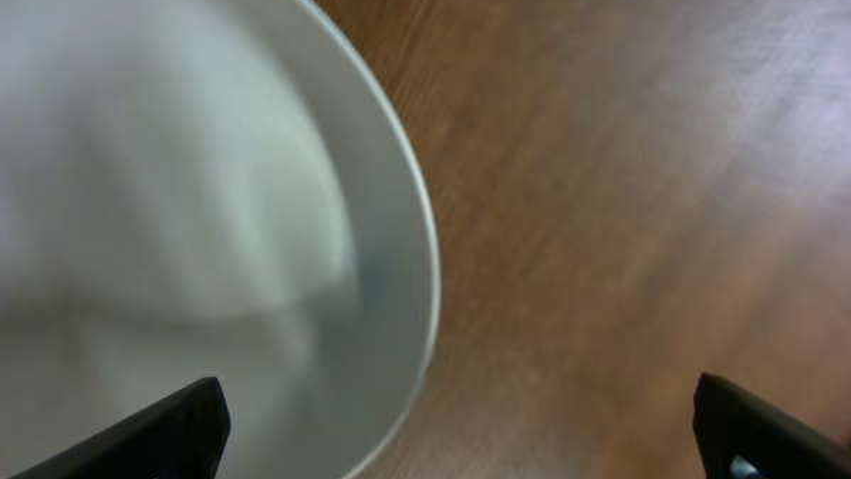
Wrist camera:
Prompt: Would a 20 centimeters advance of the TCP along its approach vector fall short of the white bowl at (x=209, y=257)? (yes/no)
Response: No.

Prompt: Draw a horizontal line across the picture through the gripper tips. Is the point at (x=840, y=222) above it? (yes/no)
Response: Yes.

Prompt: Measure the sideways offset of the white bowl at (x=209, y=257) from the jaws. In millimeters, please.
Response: Left: 99 millimeters.

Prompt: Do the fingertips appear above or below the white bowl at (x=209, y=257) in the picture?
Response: Below.

